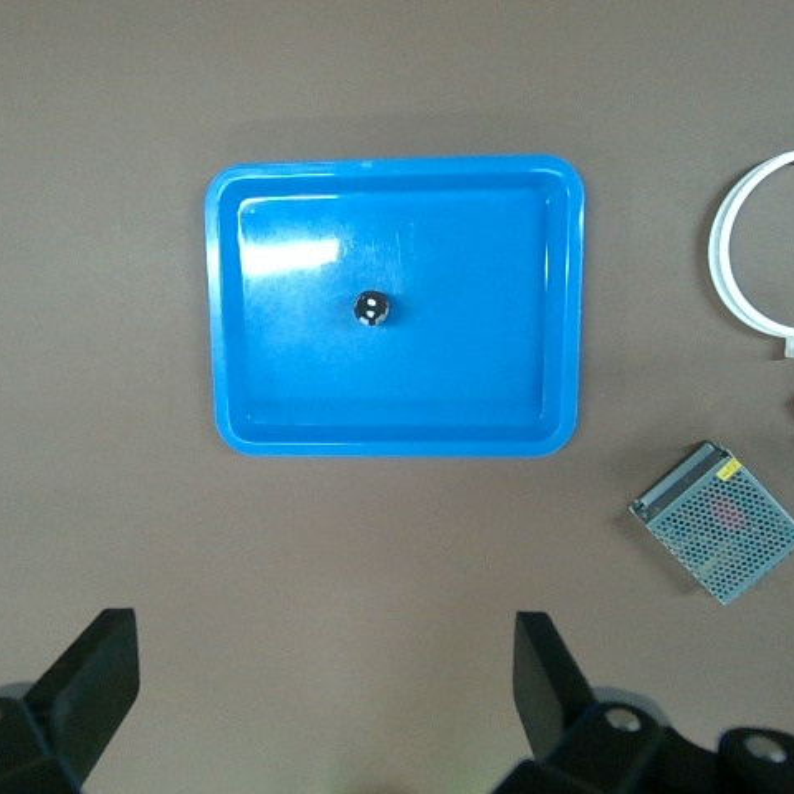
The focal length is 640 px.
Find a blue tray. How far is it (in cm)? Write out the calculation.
Location: (465, 243)
Opposite edges: (210, 306), (579, 306)
Apparent size = 579 − 210 = 369 px
Real size ≈ 33.4 cm
Distance = focal length × real size ÷ apparent size = 640 × 33.4 ÷ 369 = 57.9 cm
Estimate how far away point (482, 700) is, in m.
0.67
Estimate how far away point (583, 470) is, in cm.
61.8
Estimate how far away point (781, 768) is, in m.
0.09
